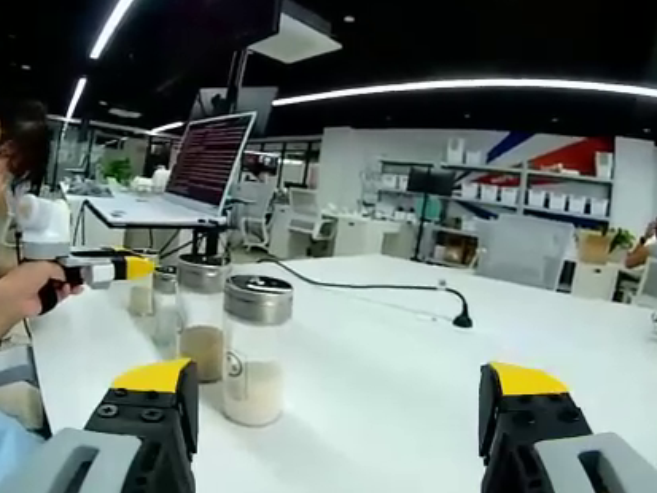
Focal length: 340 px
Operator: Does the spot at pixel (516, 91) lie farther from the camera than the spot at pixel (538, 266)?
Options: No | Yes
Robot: Yes
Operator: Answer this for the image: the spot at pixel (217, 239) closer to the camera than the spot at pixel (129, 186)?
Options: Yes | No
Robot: Yes
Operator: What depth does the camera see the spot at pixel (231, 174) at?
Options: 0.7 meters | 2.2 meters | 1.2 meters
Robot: 0.7 meters
